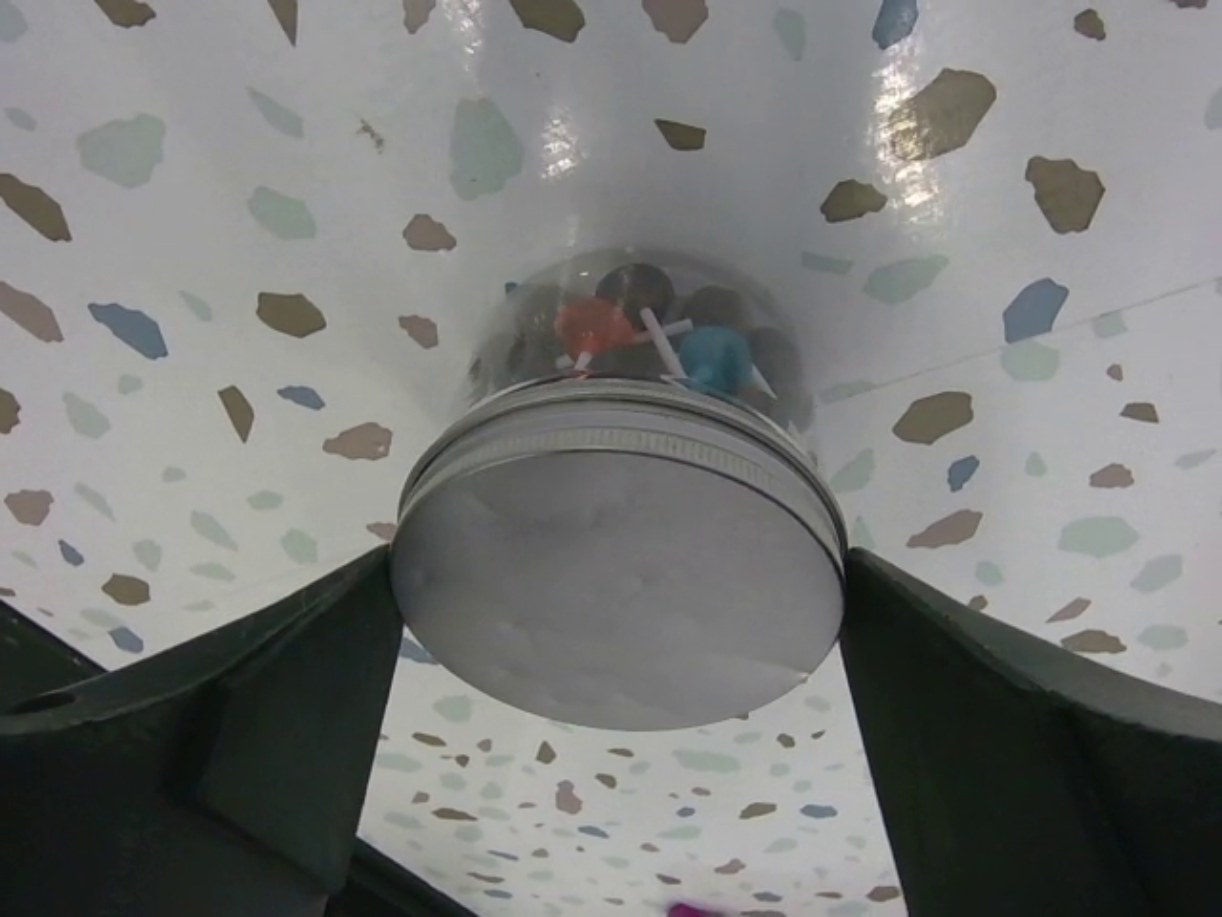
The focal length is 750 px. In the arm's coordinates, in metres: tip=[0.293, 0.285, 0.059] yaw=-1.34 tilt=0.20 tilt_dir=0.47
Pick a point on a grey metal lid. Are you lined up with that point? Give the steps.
Grey metal lid: pixel (617, 554)
Going straight down, the gripper lands at: (619, 560)
Gap right in the image ≈ 0.000 m
Gap up in the image ≈ 0.018 m
Image right, in the arm's axes = (cos(yaw), sin(yaw)) = (cos(-1.34), sin(-1.34)) = (0.229, -0.973)
Image up, in the arm's axes = (-sin(yaw), cos(yaw)) = (0.973, 0.229)
Move = gap right × image right + gap up × image up = 0.000 × (0.229, -0.973) + 0.018 × (0.973, 0.229) = (0.018, 0.004) m
Target = tip + move = (0.293, 0.285) + (0.018, 0.004) = (0.311, 0.289) m
Distance to move = √(0.018² + 0.004²) = 0.018 m
Lined up (within 0.02 m)? 0.018 < 0.02, so yes
